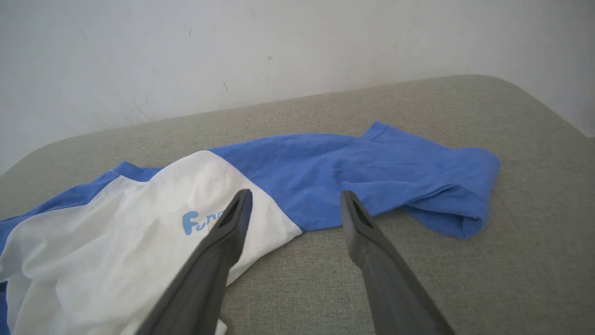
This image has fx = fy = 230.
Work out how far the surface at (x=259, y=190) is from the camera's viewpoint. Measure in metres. 0.251 m
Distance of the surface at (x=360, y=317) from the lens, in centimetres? 16.7 cm
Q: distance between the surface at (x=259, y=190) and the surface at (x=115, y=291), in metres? 0.154 m
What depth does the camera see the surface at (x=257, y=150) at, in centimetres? 28.3 cm
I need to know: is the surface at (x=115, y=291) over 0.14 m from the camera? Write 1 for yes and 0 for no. 1
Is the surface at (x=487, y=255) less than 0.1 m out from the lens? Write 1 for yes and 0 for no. 0
